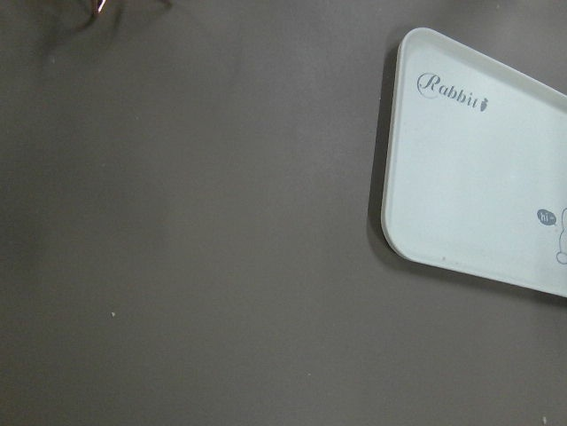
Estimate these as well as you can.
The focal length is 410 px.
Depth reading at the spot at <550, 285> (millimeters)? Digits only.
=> 374
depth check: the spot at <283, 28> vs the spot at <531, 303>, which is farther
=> spot at <531, 303>
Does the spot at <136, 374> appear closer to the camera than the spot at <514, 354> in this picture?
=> yes
